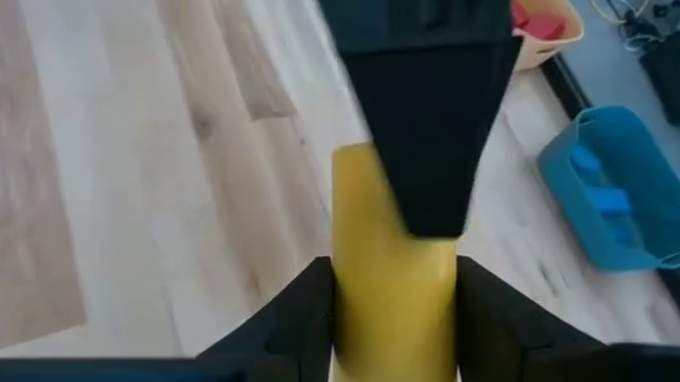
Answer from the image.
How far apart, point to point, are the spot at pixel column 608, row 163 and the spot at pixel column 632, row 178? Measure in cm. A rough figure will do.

About 3 centimeters.

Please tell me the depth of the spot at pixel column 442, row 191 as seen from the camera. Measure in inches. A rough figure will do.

About 3 inches.

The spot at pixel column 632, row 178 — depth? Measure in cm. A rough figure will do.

About 42 centimeters.

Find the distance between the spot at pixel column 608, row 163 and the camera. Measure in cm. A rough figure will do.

About 44 centimeters.

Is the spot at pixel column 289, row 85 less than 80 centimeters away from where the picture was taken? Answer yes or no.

Yes.

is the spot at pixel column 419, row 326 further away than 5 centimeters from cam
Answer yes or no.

Yes.

